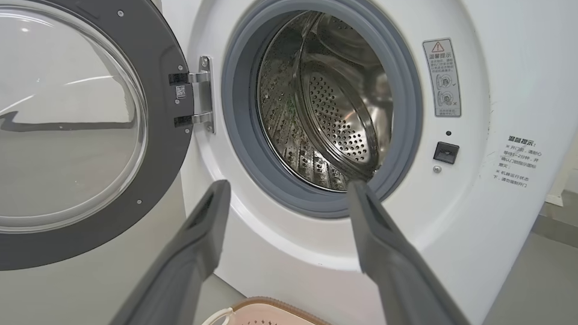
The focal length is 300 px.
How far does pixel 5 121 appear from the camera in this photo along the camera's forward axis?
359 mm

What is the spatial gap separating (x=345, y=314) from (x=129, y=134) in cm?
46.1

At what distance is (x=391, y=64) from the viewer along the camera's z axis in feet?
1.130

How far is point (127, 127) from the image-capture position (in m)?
0.462

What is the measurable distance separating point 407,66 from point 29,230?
56.1cm

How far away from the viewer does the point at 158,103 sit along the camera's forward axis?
486mm

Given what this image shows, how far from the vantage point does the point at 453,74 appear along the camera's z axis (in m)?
0.315

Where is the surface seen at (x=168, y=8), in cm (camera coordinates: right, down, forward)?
(-21.6, -27.4, 51.9)

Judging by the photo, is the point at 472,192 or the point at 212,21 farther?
the point at 212,21

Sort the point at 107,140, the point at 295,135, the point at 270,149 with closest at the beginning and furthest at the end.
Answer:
1. the point at 107,140
2. the point at 270,149
3. the point at 295,135

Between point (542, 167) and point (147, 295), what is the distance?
345mm

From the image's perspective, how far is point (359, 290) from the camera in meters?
0.459

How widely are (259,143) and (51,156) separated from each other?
335 millimetres

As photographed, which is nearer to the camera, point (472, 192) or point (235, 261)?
point (472, 192)

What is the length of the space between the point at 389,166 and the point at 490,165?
0.110m

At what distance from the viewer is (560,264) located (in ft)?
2.912

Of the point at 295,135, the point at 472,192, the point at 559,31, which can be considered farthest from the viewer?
the point at 295,135

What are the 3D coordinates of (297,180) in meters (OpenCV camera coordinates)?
(0.014, 0.035, 0.588)

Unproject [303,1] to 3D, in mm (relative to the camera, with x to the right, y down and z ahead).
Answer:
(17, -207, 382)

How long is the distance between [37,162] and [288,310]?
0.458m

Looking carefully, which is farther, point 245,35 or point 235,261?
point 235,261

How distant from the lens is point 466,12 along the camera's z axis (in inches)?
11.01

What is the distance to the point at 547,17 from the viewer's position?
0.246 meters
